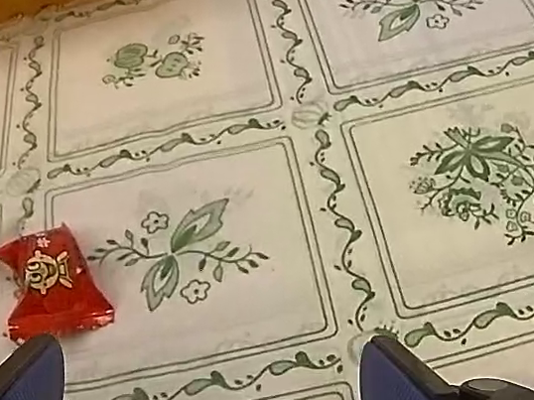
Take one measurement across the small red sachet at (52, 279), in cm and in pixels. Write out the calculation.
Real span ≈ 3.0 cm
Edge pixels: (43, 232), (63, 333)
Apparent span = sqrt((63 - 43)^2 + (333 - 232)^2) = 103 px
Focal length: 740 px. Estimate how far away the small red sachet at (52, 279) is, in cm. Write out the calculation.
Distance = focal length * real span / apparent span = 740 * 3.0 / 103 = 21.6 cm
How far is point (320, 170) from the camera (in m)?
0.228
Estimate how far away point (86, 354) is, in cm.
20.6
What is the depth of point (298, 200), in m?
0.222
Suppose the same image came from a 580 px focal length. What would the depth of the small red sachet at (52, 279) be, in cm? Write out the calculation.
Distance = focal length * real span / apparent span = 580 * 3.0 / 103 = 16.9 cm
